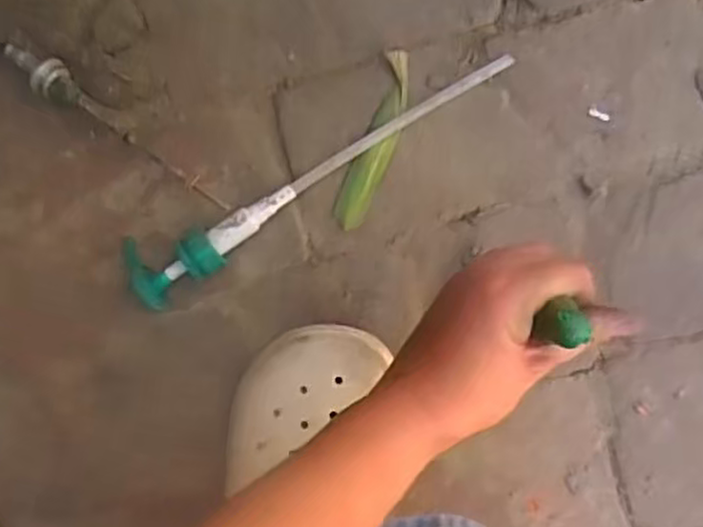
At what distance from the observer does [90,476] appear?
49.3 centimetres

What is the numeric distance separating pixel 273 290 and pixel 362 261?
0.06m

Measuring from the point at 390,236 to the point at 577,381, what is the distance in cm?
15.3

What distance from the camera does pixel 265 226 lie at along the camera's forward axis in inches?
19.29

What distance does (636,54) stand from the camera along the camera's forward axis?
0.48 m

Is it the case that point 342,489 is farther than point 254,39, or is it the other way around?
point 254,39

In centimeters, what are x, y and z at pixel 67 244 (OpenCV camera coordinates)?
(-19.6, -1.3, 49.1)

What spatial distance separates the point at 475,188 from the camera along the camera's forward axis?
48.5 cm

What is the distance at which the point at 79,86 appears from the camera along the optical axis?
1.571 ft

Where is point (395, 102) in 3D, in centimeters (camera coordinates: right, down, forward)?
(2.9, -10.6, 48.1)

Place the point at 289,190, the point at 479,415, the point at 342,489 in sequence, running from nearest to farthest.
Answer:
1. the point at 342,489
2. the point at 479,415
3. the point at 289,190

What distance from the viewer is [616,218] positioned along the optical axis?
483 millimetres

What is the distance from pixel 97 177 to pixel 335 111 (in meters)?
0.17

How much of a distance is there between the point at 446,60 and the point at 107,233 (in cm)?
25.6

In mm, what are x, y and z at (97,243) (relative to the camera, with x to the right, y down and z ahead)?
(-174, -14, 489)

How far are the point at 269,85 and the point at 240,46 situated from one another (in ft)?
0.11

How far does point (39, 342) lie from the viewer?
493 millimetres

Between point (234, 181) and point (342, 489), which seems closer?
point (342, 489)

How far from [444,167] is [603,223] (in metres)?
0.11

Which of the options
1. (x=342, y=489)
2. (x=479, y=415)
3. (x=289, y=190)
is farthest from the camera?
(x=289, y=190)

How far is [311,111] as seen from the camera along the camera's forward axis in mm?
486

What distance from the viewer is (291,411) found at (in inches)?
17.16

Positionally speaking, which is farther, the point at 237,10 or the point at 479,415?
the point at 237,10
